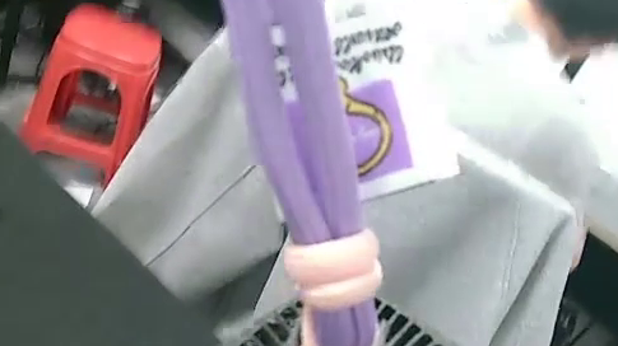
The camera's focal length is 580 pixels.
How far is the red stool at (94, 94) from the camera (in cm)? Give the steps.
True size ≈ 46.6 cm
Opposite edges: (67, 157), (126, 22)
Size in the image = √((126 - 67)² + (157 - 22)²) = 147 px
Distance = focal length · true size / size in the image = 580 · 46.6 / 147 = 183.9 cm
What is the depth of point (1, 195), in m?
0.54
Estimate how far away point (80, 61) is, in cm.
165.6
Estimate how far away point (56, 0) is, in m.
2.04
